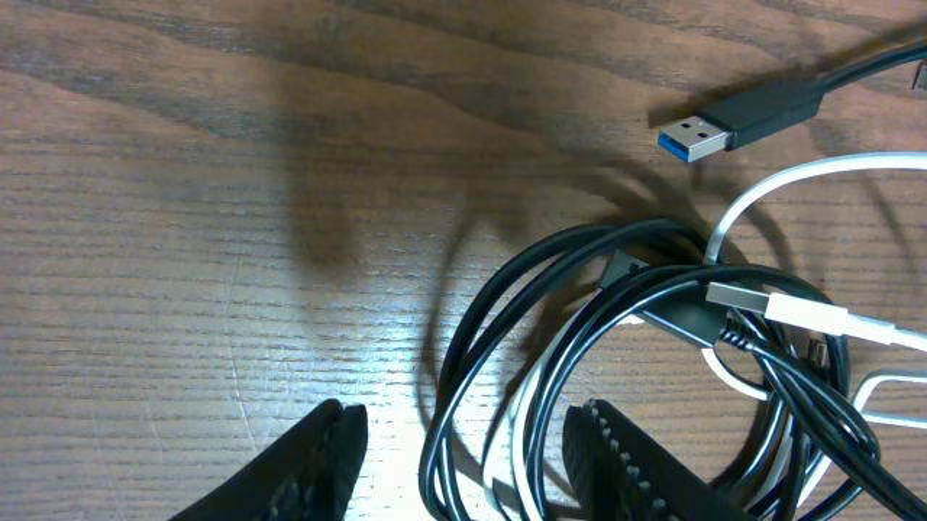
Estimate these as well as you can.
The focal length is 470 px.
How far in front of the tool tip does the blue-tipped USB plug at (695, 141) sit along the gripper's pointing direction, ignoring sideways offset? 4.8 cm
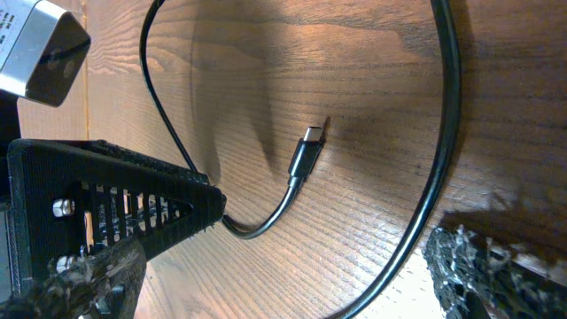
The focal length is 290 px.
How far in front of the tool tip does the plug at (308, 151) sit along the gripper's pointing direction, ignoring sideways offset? 4.9 cm
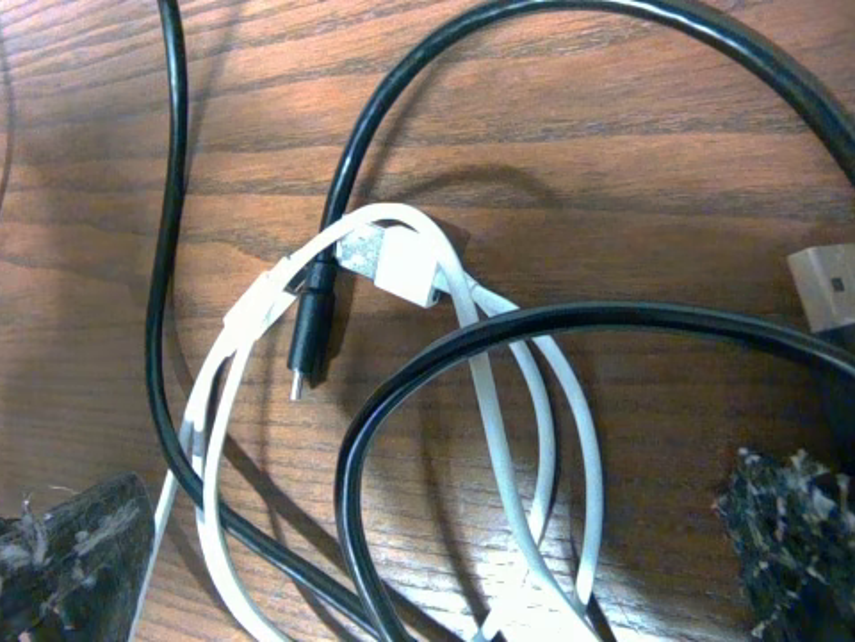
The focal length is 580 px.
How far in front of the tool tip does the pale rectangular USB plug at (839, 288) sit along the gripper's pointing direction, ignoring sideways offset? 1.5 cm
